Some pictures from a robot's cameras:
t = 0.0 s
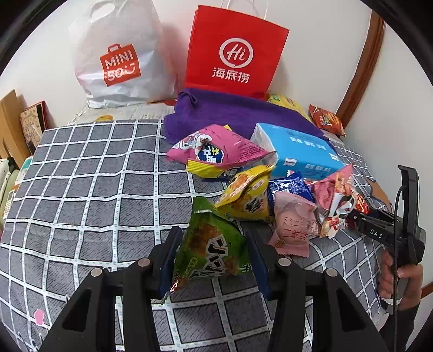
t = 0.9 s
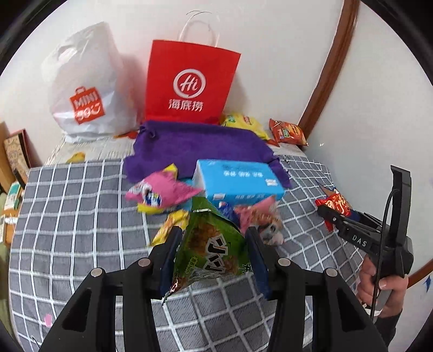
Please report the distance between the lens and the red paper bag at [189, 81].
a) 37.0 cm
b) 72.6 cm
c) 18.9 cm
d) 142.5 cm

a

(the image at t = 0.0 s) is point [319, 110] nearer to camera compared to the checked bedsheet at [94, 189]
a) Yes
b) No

b

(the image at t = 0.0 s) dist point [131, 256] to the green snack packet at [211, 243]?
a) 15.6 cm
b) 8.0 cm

b

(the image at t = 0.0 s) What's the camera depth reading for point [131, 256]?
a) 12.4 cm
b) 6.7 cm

a

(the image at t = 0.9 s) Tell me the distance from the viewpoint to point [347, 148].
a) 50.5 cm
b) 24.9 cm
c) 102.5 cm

a

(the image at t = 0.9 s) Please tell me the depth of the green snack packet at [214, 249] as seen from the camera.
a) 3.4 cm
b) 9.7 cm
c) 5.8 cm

b

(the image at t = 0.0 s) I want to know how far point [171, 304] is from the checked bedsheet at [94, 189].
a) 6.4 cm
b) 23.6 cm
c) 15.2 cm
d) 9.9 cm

c

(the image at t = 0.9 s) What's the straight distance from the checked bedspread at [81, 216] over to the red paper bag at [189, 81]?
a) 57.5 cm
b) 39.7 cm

b

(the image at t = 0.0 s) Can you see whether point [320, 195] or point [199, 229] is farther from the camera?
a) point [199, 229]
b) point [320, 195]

b

